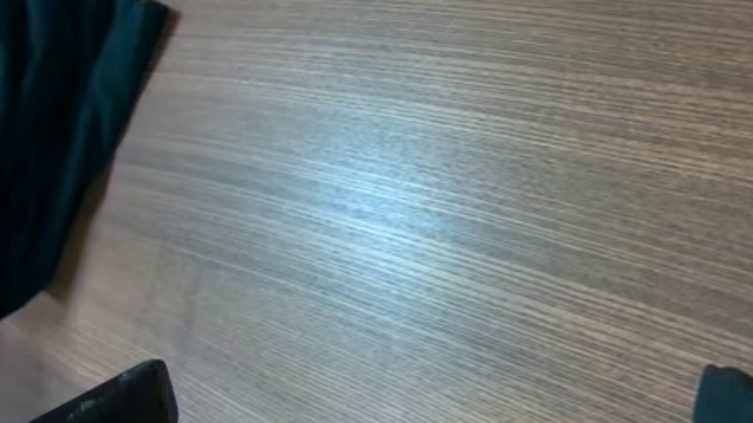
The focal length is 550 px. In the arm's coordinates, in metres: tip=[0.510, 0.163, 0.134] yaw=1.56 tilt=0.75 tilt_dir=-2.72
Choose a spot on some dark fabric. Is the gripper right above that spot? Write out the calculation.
Dark fabric: pixel (37, 34)
Where the gripper would land: (577, 353)
Error right in the image ≈ -0.357 m
Error up in the image ≈ 0.207 m
Image right, in the arm's axes = (cos(yaw), sin(yaw)) = (cos(1.56), sin(1.56)) = (0.011, 1.000)
Image up, in the arm's axes = (-sin(yaw), cos(yaw)) = (-1.000, 0.011)
Move = error right × image right + error up × image up = -0.357 × (0.011, 1.000) + 0.207 × (-1.000, 0.011) = (-0.211, -0.355) m
Goal = tip + move = (0.510, 0.163) + (-0.211, -0.355) = (0.299, -0.192) m
Distance to move = √((-0.211)² + (-0.355)²) = 0.413 m
Lined up (within 0.02 m)? 0.413 ≥ 0.02, so no
